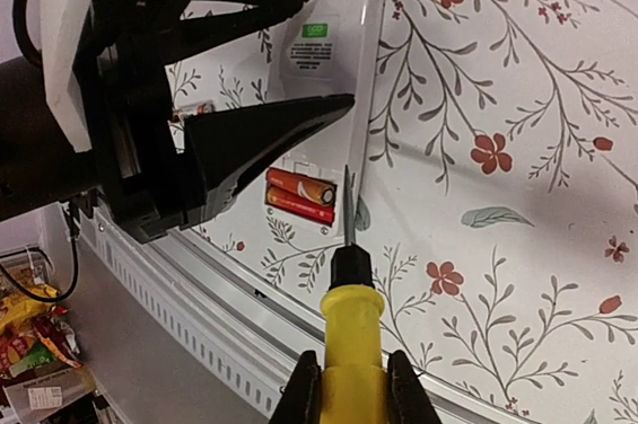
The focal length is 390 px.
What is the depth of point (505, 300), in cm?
16.0
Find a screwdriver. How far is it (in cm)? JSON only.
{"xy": [354, 396], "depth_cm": 7.3}
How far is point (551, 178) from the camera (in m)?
0.14
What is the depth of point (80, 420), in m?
1.80
